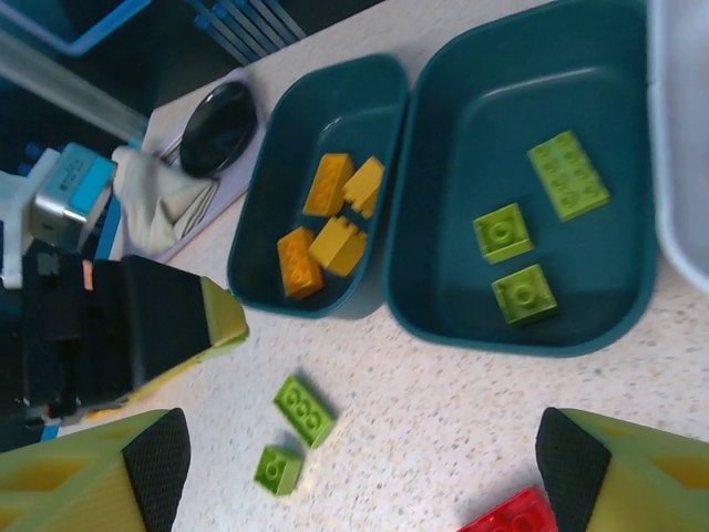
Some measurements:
Q1. Suppose the gripper grabbed at its current spot and missed the long lego at pixel 296,403; from the camera's view, was the miss to the right or left of the long lego at pixel 296,403?
A1. Right

Q2. Would the green lego brick at pixel 569,177 have to shift right in the image to move horizontally toward the long lego at pixel 296,403?
A2. No

Q3. For a time-of-flight sensor at the lens, would the red lego at pixel 527,512 or the long lego at pixel 296,403 return its echo later? Answer the long lego at pixel 296,403 or the red lego at pixel 527,512.
A3. The long lego

Q4. If the camera's near clipping plane were pushed steadily outward, which of the red lego at pixel 527,512 or the long lego at pixel 296,403 would get clipped first?
A4. The red lego

Q5. Turn the image a quarter turn anticlockwise: which of the green lego brick at pixel 569,177 or the red lego at pixel 527,512 is then nearer the right-hand edge?
A5. The red lego

Q6. A graduated filter darkens the photo progressively toward its bottom edge. Which of the green lego brick at pixel 569,177 or the red lego at pixel 527,512 gets darkened more?
A6. The red lego

